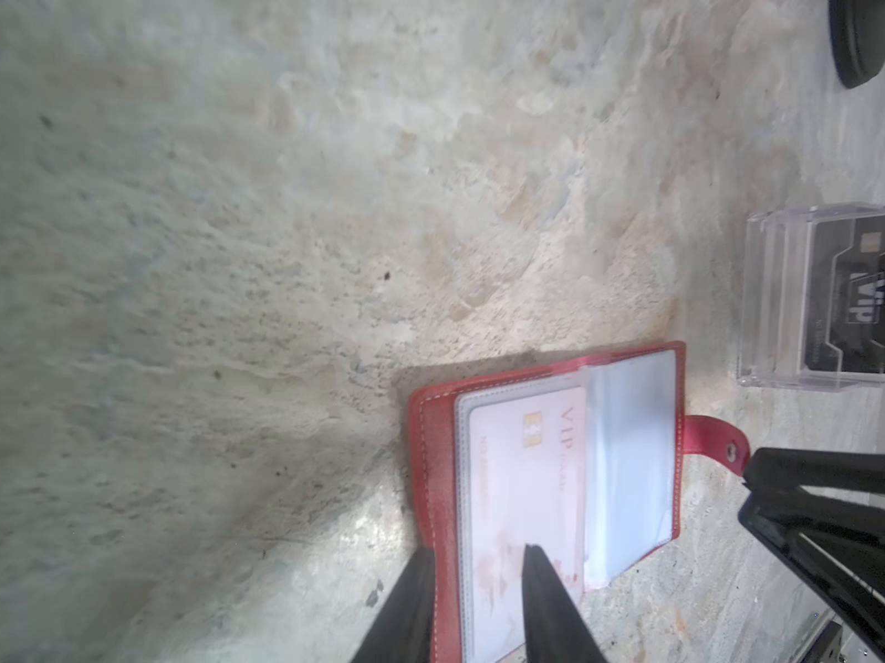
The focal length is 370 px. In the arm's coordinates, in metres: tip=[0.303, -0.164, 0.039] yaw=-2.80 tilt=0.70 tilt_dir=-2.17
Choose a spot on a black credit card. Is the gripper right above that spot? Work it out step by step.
Black credit card: at (868, 293)
Where the gripper would land: (428, 518)
Gap right in the image ~ 0.282 m
Gap up in the image ~ 0.073 m
Image right, in the arm's axes = (cos(yaw), sin(yaw)) = (cos(-2.80), sin(-2.80)) = (-0.942, -0.335)
Image up, in the arm's axes = (-sin(yaw), cos(yaw)) = (0.335, -0.942)
Move = gap right * image right + gap up * image up = 0.282 * (-0.942, -0.335) + 0.073 * (0.335, -0.942) = (-0.241, -0.163) m
Goal = tip + move = (0.303, -0.164) + (-0.241, -0.163) = (0.062, -0.327) m
Distance to move = sqrt((-0.241)**2 + (-0.163)**2) = 0.291 m
Lined up (within 0.02 m)? 0.291 >= 0.02, so no
